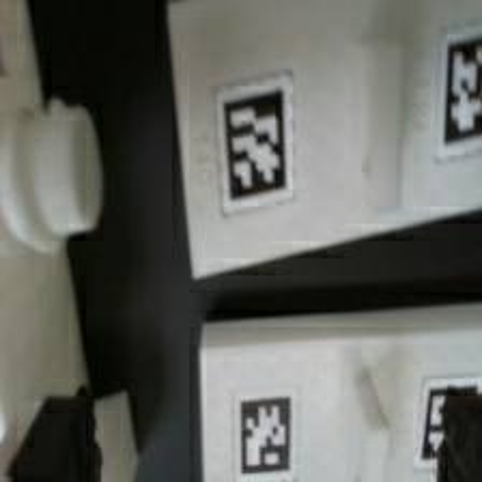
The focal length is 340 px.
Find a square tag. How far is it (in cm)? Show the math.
Position in the image: (254, 119)
Endpoints: (220, 145), (291, 142)
Size in pixels = √((291 - 220)² + (145 - 142)²) = 71 px
Real size ≈ 2.4 cm
Depth = focal length · real size / size in pixels = 340 · 2.4 / 71 = 11.5 cm
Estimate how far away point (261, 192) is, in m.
0.117
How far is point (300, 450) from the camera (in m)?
0.138
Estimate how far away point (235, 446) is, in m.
0.136
